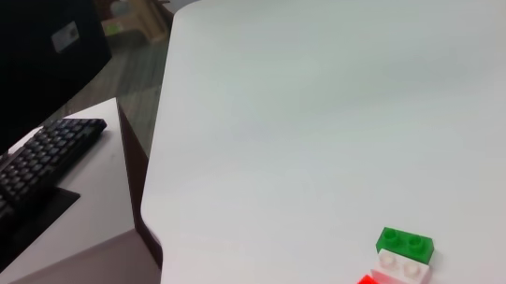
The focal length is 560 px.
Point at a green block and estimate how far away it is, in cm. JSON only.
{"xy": [414, 247], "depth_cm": 33.2}
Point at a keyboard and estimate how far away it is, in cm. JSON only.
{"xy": [57, 147], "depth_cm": 88.2}
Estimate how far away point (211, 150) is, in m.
0.479
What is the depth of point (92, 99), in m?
2.146
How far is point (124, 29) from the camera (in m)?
2.406
